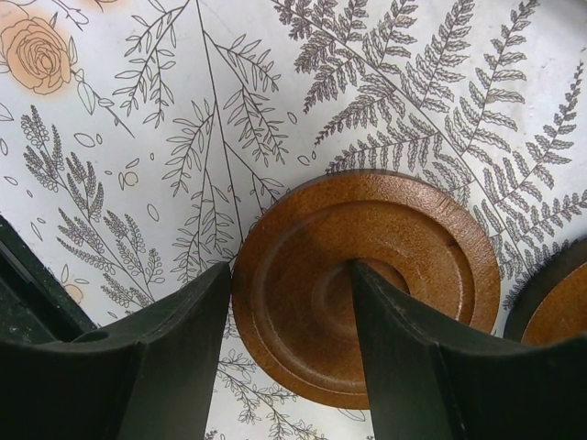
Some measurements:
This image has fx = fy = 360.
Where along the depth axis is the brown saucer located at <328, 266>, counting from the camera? Around 14.8 cm.
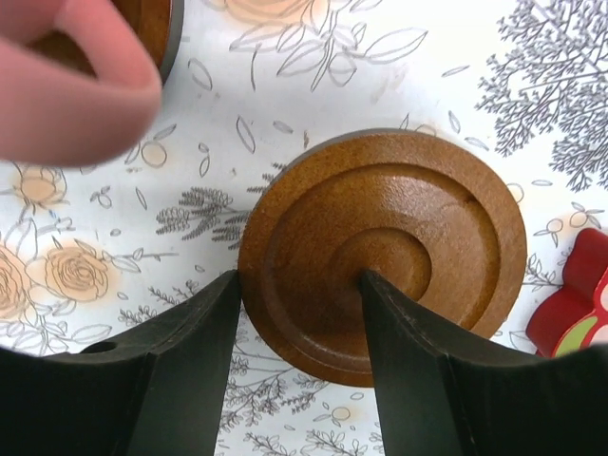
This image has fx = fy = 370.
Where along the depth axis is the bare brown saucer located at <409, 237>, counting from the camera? Around 14.2 cm.
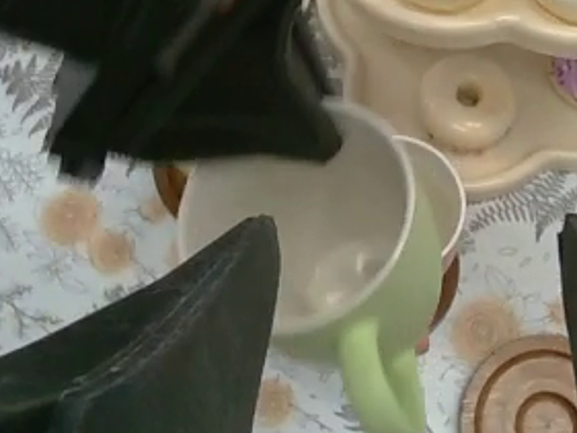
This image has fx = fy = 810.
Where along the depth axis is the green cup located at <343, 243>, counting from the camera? Around 32.6 cm.
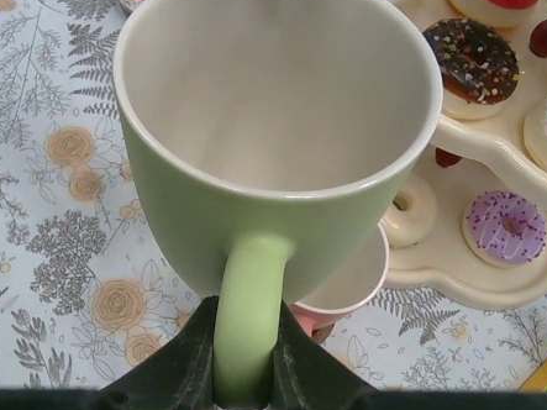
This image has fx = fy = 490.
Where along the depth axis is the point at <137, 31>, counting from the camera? Around 12.4 cm.
